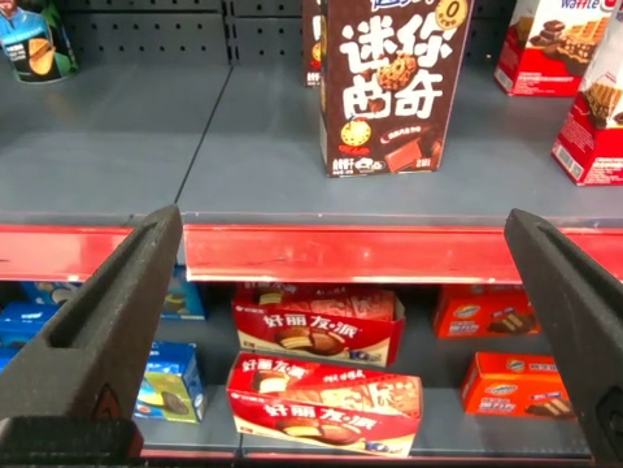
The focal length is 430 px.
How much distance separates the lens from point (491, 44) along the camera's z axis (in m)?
0.495

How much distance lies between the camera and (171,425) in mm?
577

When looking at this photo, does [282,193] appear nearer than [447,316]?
Yes

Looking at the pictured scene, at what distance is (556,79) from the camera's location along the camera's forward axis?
1.351 ft

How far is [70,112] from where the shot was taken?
41.2cm

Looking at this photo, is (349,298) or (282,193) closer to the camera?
(282,193)

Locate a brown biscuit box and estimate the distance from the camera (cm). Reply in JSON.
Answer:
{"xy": [390, 85], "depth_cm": 27.7}

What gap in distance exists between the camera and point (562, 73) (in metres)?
0.407

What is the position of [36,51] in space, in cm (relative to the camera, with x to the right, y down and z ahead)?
(-29.2, -19.4, 44.3)

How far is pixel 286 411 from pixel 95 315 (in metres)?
0.482

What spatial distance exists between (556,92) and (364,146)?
25.3cm

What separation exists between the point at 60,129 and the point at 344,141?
0.272 m

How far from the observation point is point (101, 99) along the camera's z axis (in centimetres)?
43.5

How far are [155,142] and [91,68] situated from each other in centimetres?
21.6

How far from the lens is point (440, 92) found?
0.284 m

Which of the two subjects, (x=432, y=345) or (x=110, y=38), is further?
(x=432, y=345)

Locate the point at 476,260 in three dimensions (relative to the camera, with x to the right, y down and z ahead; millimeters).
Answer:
(112, 18, 281)

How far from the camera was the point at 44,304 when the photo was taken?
613 mm
